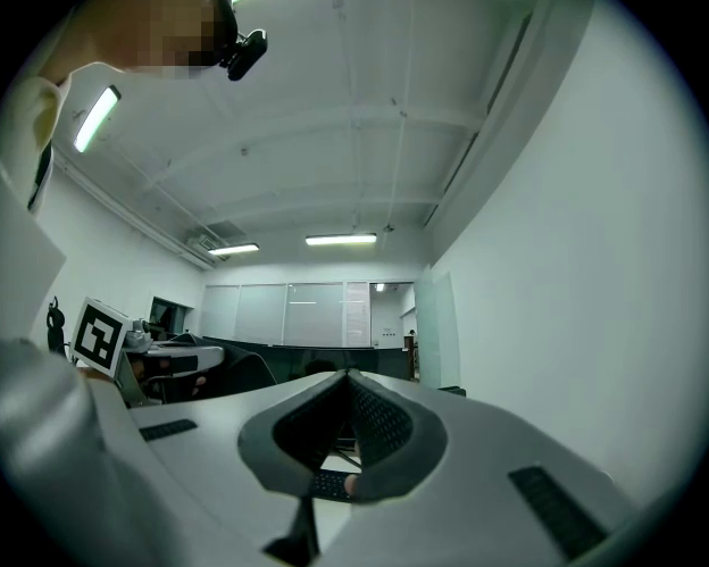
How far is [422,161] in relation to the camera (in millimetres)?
2178

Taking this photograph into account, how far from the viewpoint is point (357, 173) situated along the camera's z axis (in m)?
2.395

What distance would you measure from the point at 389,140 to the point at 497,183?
1.415m

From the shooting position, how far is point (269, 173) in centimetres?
224.7

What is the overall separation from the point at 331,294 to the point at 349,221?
62.43 inches

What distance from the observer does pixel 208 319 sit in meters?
3.134

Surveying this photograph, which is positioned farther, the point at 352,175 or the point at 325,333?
the point at 325,333

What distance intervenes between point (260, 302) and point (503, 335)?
384.5 cm

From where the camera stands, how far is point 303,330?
3.056 metres

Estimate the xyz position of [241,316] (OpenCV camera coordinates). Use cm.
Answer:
(-236.3, 68.7, 315.6)

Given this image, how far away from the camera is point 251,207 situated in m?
2.686

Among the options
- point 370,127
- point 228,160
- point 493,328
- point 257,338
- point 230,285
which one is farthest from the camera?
point 230,285

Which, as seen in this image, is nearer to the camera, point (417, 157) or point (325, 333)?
point (417, 157)

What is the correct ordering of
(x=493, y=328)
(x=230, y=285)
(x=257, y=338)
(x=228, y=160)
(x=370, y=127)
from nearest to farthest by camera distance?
(x=493, y=328), (x=370, y=127), (x=228, y=160), (x=257, y=338), (x=230, y=285)

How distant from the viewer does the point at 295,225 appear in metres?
3.543

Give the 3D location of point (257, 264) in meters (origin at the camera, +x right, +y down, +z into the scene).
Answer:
(-2.156, -0.436, 3.486)

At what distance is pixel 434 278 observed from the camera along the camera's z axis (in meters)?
2.612

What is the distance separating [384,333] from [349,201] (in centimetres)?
260.1

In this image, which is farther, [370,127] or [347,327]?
[347,327]

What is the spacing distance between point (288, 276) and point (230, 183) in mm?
2044

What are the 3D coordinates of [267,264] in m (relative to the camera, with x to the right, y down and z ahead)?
(-1.889, -0.426, 3.472)

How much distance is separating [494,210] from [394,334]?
2790 millimetres

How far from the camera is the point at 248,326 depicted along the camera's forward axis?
10.144 ft
